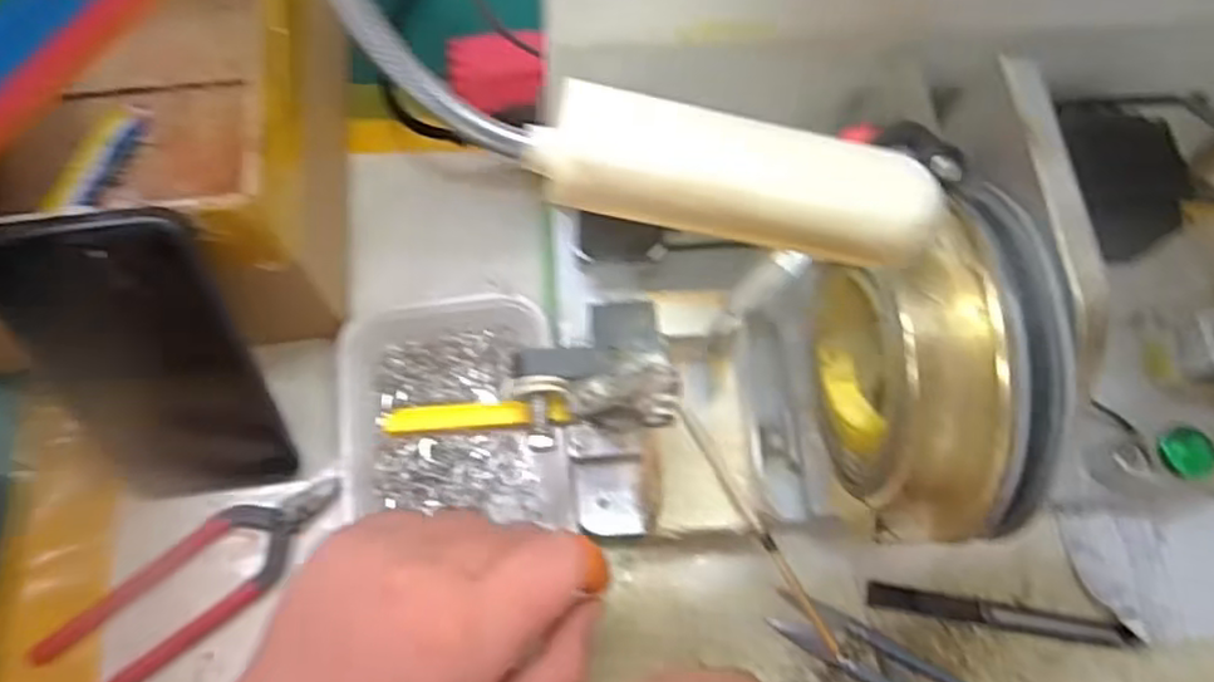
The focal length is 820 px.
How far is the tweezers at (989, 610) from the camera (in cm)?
38.7
